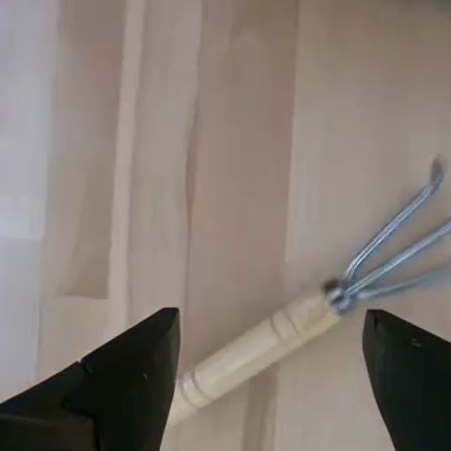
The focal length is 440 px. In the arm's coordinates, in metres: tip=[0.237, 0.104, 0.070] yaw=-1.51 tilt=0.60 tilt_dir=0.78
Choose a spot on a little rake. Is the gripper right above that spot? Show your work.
Little rake: at (299, 323)
Where the gripper would land: (331, 312)
Gap right in the image ≈ -0.012 m
Gap up in the image ≈ -0.004 m
Image right, in the arm's axes = (cos(yaw), sin(yaw)) = (cos(-1.51), sin(-1.51)) = (0.061, -0.998)
Image up, in the arm's axes = (-sin(yaw), cos(yaw)) = (0.998, 0.061)
Move = gap right · image right + gap up · image up = -0.012 · (0.061, -0.998) + (-0.004) · (0.998, 0.061) = (-0.005, 0.012) m
New position = tip + move = (0.237, 0.104) + (-0.005, 0.012) = (0.232, 0.116) m
Distance to move = √((-0.005)² + 0.012²) = 0.013 m
Lined up (within 0.02 m)? 0.013 < 0.02, so yes
